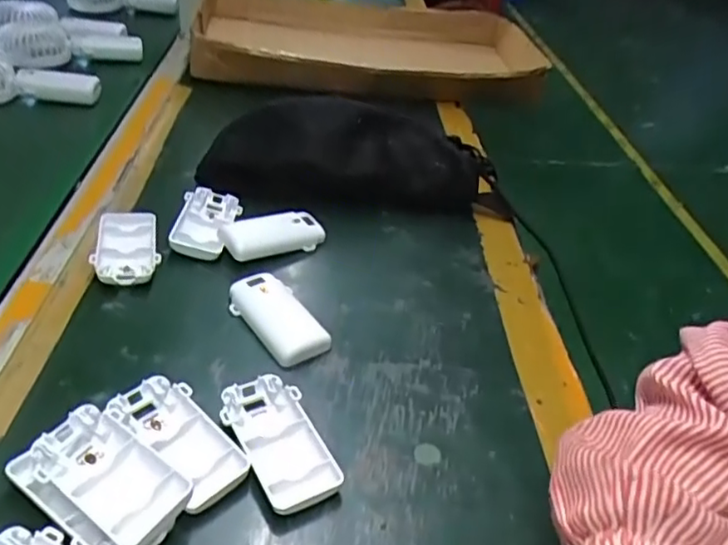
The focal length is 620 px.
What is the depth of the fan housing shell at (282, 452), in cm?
38.4
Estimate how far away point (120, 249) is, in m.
0.519
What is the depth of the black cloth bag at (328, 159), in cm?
62.5
